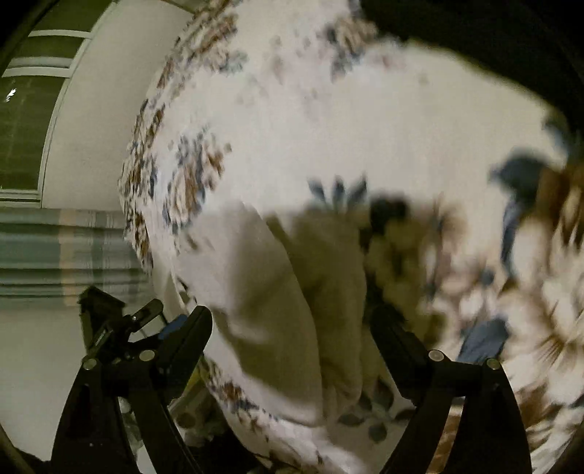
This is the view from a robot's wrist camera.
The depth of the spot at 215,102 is 12.1 in.
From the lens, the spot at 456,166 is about 5.0 in away.
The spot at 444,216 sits 5.3 in from the camera.
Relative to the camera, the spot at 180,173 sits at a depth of 14.4 in.
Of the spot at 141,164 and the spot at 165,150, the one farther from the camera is the spot at 141,164.
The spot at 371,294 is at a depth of 6.7 in.
